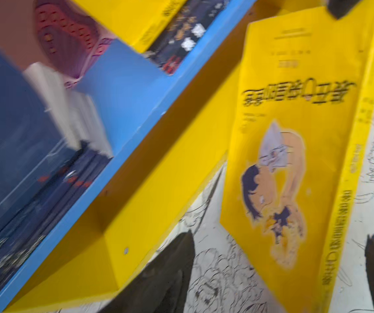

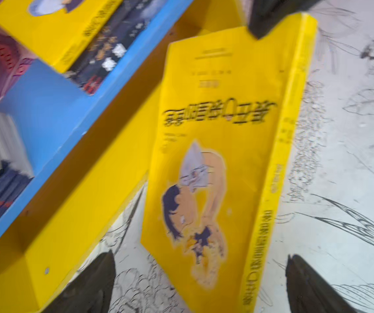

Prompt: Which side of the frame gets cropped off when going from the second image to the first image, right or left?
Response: right

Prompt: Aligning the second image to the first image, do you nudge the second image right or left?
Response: right

